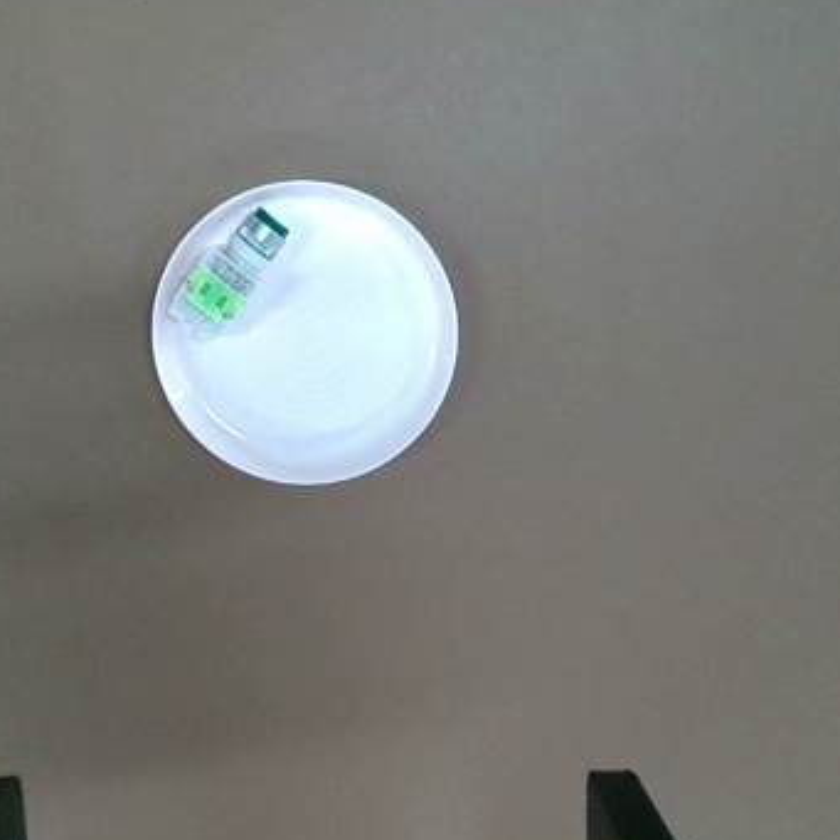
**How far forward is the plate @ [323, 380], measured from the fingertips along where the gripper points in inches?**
17.5 inches.

